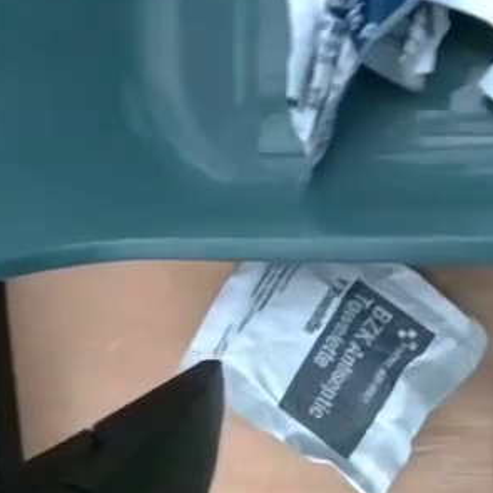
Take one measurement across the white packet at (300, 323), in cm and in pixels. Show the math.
Physical size ≈ 5.0 cm
Edge pixels: (232, 274), (427, 415)
Size in pixels = √((427 − 232)² + (415 − 274)²) = 241 px
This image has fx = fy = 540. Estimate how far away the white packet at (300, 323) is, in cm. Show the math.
Distance from the camera = focal length × physical size ÷ size in pixels = 540 × 5.0 ÷ 241 = 11.2 cm
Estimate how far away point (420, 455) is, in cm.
10.8
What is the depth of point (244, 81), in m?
0.105
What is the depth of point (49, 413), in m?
0.144
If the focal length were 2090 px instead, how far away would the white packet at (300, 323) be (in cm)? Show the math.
Distance from the camera = focal length × physical size ÷ size in pixels = 2090 × 5.0 ÷ 241 = 43.4 cm
